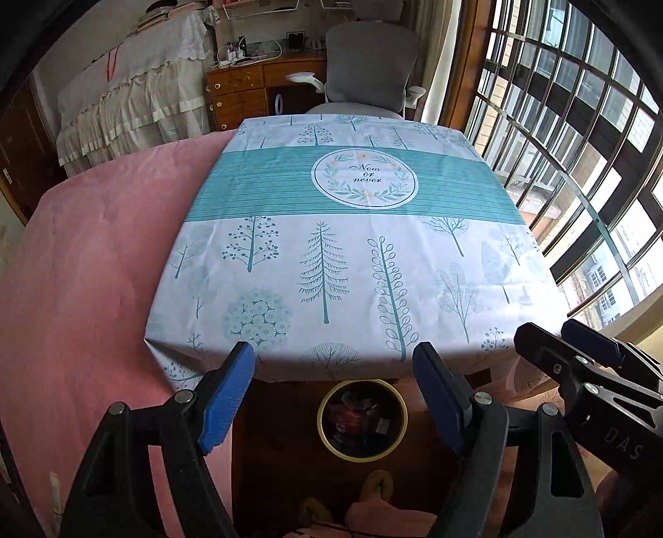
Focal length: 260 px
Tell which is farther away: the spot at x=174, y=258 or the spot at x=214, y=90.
The spot at x=214, y=90.
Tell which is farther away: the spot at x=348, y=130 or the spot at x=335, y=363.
The spot at x=348, y=130.
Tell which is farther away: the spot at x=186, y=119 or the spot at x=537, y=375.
The spot at x=186, y=119.
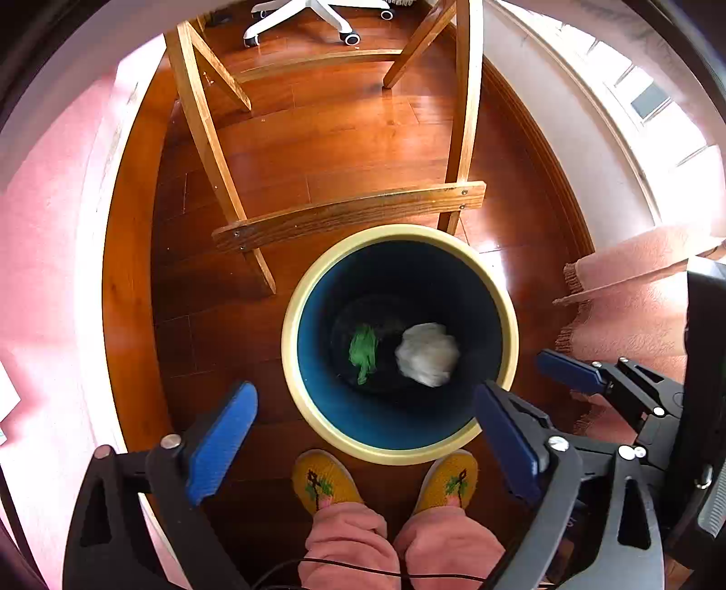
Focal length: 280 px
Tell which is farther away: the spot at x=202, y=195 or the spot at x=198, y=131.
The spot at x=202, y=195.
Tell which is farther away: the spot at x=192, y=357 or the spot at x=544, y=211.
The spot at x=544, y=211.
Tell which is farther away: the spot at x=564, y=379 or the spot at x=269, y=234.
The spot at x=269, y=234.
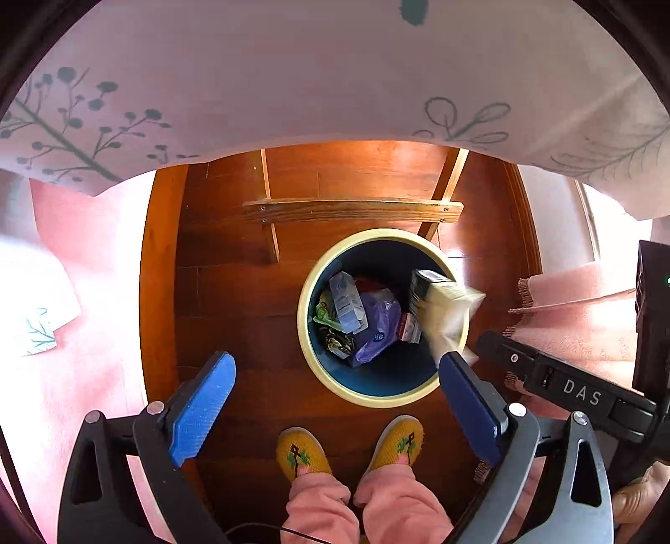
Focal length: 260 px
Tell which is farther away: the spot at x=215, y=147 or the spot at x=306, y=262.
The spot at x=306, y=262.
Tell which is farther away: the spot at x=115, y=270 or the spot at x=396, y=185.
The spot at x=396, y=185.
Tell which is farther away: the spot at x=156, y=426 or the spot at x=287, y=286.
The spot at x=287, y=286.
